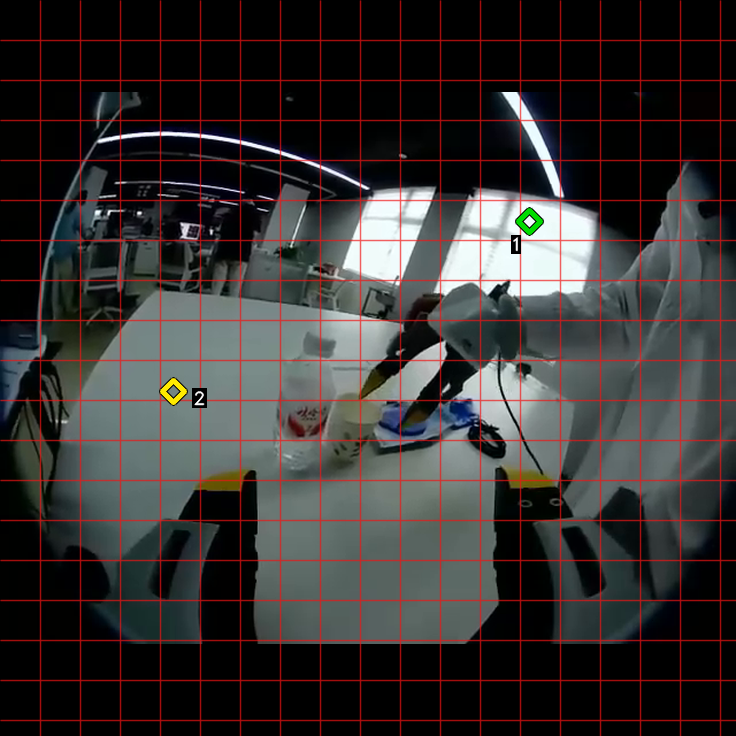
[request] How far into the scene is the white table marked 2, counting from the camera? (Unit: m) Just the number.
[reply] 0.29
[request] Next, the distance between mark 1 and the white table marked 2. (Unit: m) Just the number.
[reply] 3.24
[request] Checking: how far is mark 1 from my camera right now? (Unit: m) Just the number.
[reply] 2.02
